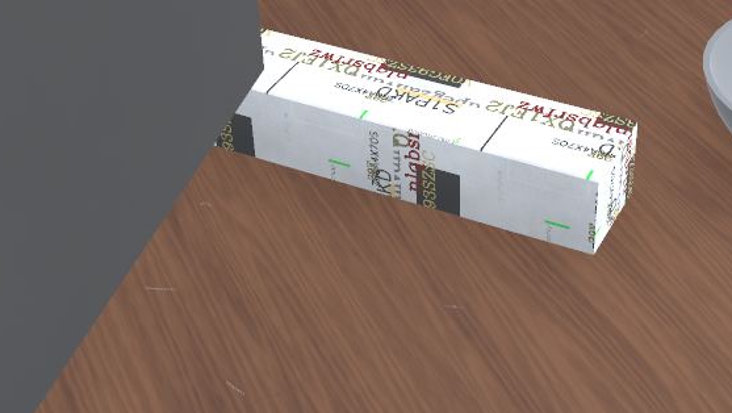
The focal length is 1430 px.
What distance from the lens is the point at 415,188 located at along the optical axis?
60.9 centimetres

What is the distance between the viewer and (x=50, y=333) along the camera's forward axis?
35.0 centimetres

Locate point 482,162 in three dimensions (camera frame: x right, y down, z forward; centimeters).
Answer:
(4.8, -1.8, 58.2)

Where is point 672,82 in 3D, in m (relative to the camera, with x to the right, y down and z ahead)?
(0.148, -0.060, 0.682)

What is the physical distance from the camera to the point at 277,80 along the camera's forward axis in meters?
0.626

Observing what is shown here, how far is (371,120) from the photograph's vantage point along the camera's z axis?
0.599 meters

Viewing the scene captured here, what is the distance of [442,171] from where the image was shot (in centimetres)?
59.6

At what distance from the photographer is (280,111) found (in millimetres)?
621

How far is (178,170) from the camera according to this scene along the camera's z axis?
411mm

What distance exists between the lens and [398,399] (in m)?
0.523

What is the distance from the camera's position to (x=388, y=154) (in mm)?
605

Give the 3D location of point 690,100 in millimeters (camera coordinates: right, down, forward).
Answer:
(154, -50, 669)

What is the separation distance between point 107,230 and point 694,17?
0.441 metres
